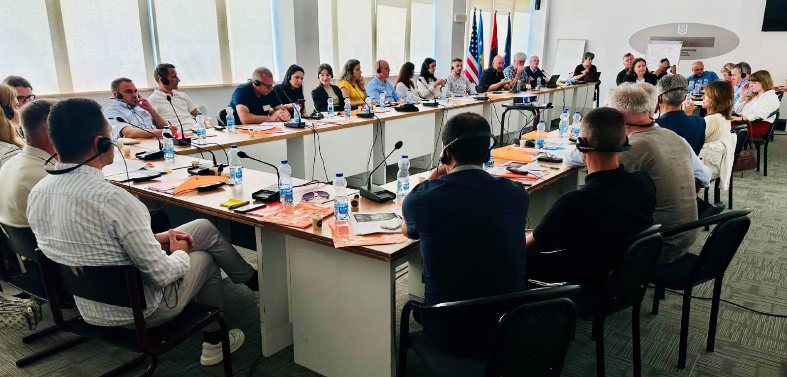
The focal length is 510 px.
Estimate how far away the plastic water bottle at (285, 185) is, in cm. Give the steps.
Endpoints: (285, 159), (286, 204)
Physical size ≈ 21.7 cm
Size in the image = √((286 − 285)² + (204 − 159)²) = 45 px
Distance = focal length × physical size ÷ size in the image = 510 × 21.7 ÷ 45 = 245.9 cm
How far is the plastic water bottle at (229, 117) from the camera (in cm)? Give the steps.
Endpoints: (230, 106), (230, 131)
Physical size ≈ 22.8 cm
Size in the image = 131 − 106 = 25 px
Distance = focal length × physical size ÷ size in the image = 510 × 22.8 ÷ 25 = 465.1 cm
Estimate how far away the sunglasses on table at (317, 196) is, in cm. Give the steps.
Endpoints: (302, 196), (330, 195)
Physical size ≈ 13.6 cm
Size in the image = √((330 − 302)² + (196 − 195)²) = 28 px
Distance = focal length × physical size ÷ size in the image = 510 × 13.6 ÷ 28 = 247.7 cm
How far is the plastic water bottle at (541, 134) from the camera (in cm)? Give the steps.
Endpoints: (542, 119), (538, 148)
Physical size ≈ 24.8 cm
Size in the image = √((542 − 538)² + (148 − 119)²) = 29 px
Distance = focal length × physical size ÷ size in the image = 510 × 24.8 ÷ 29 = 436.1 cm
